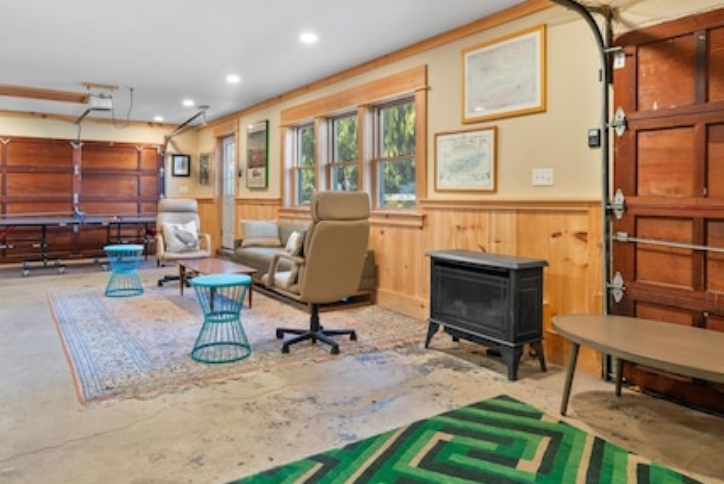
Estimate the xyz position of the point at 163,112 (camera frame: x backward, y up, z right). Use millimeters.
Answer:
(-8259, 2290, -3520)

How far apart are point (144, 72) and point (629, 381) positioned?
18.2 ft

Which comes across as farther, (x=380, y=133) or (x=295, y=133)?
(x=295, y=133)

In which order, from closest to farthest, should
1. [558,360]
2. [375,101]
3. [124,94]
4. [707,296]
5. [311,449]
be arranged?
[311,449]
[707,296]
[558,360]
[375,101]
[124,94]

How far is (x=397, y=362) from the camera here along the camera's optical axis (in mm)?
3439

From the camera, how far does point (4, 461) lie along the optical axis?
213 cm

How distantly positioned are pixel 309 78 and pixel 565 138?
3476mm

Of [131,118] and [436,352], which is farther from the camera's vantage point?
[131,118]

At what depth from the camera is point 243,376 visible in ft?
10.3

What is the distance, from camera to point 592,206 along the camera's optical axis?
3231mm

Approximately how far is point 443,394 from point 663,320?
1361 mm

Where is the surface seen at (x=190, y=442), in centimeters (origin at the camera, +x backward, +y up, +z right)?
(-232, -92, -80)

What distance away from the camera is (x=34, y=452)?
2.20 meters

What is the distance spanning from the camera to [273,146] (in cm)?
699

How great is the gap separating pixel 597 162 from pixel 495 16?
1.42 metres

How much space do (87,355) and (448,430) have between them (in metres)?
2.58

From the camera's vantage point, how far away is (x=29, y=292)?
5.73 meters

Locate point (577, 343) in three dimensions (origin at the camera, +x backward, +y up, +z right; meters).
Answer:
(-2.55, -0.50, 1.07)

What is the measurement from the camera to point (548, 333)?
3.57 meters

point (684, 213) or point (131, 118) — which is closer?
point (684, 213)

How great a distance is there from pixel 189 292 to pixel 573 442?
4515 millimetres

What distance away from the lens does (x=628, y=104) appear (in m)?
2.97

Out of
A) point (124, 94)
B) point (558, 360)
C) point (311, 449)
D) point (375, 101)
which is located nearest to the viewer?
point (311, 449)
